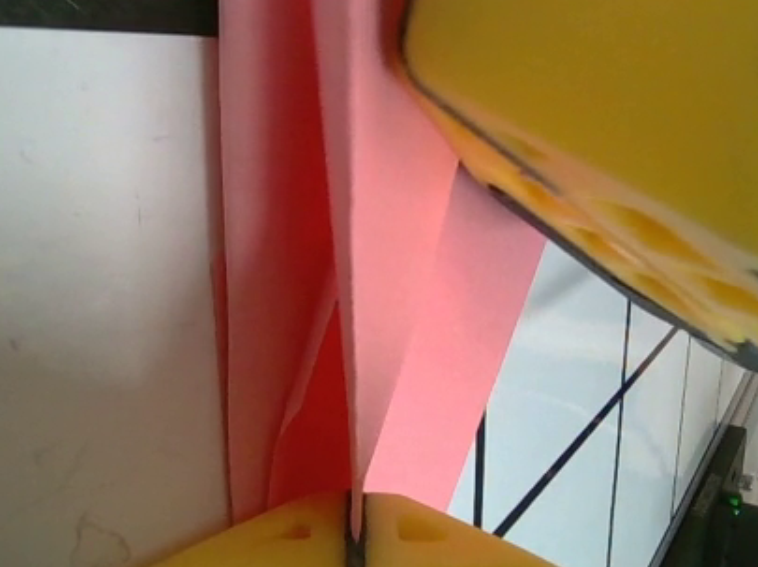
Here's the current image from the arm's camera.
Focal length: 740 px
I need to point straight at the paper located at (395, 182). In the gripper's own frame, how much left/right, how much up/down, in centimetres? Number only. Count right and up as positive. [0.5, 4.1]
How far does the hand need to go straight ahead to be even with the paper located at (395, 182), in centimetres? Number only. 1.4
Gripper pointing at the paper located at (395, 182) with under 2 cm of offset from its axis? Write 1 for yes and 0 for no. 0
